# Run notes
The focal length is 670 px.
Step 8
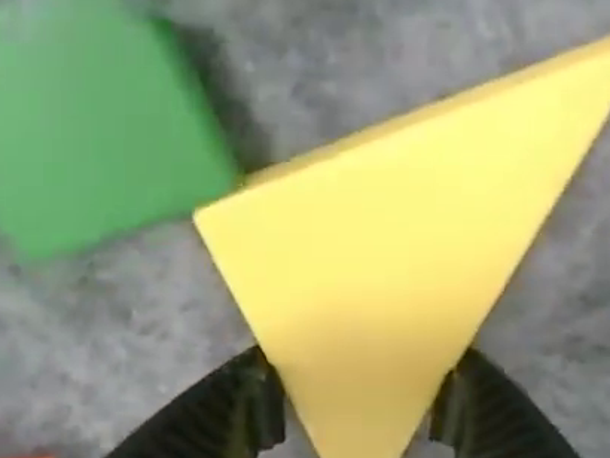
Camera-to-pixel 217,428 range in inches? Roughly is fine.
about 4 in
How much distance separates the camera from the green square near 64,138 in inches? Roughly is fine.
about 4 in
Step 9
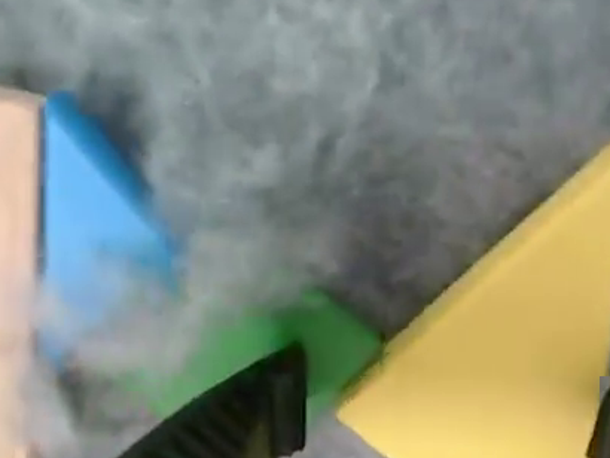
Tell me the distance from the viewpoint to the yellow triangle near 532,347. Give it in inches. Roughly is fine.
about 5 in
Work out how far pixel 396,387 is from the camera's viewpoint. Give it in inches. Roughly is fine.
about 5 in
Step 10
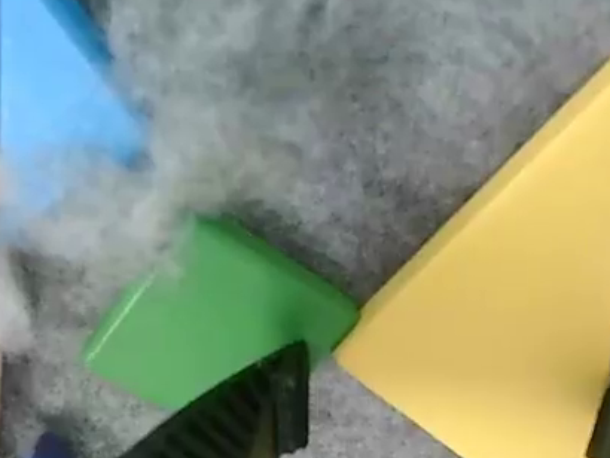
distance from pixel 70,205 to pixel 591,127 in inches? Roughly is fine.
about 3 in
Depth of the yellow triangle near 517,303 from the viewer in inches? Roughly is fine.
about 4 in
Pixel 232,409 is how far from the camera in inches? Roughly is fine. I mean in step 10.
about 4 in
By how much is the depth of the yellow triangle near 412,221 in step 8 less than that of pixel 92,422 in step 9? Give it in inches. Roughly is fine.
1 in
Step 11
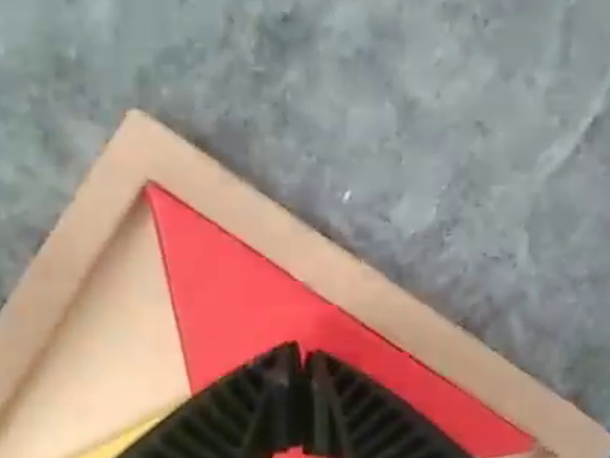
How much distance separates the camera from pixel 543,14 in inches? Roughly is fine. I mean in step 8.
about 4 in
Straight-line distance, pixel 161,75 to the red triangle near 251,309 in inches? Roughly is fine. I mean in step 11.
about 2 in
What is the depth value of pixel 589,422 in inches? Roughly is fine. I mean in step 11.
about 6 in
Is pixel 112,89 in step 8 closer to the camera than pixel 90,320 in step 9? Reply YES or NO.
YES
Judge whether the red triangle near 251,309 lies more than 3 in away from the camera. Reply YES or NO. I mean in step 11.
YES
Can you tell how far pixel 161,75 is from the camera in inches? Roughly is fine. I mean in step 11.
about 6 in
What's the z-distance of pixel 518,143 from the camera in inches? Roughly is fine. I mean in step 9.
about 4 in
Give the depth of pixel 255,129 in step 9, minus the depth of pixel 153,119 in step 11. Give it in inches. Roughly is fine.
-1 in
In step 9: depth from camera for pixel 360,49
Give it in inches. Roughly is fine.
about 4 in
